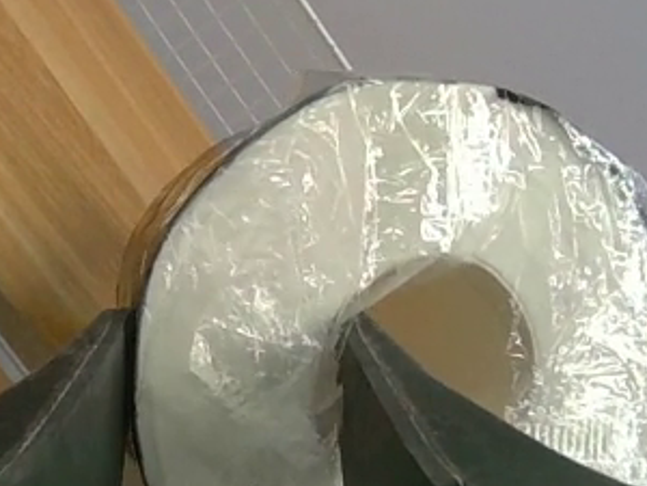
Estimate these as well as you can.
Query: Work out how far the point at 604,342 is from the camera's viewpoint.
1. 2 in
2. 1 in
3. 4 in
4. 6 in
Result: 4
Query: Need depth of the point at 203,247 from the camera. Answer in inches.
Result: 5 in
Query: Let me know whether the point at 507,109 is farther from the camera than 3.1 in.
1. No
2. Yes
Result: 2
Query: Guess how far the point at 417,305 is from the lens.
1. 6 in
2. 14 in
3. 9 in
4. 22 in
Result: 1
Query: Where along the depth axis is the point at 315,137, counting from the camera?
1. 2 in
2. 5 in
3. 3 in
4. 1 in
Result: 2
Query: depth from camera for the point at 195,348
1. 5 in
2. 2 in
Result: 1
